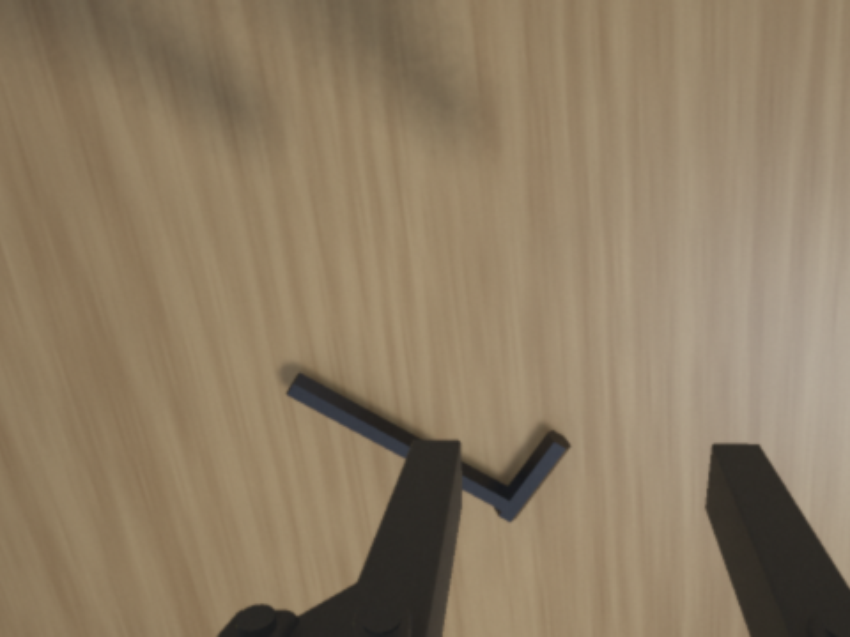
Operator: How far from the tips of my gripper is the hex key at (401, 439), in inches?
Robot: It's 4.6 in.
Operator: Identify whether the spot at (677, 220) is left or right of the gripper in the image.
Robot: I'd say right.
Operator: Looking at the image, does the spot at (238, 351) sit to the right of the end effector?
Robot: no
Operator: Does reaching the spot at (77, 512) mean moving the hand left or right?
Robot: My answer: left.
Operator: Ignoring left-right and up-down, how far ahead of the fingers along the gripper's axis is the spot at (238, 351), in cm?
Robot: About 10.1 cm, forward only.
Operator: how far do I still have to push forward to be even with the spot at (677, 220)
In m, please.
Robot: 0.104 m more.
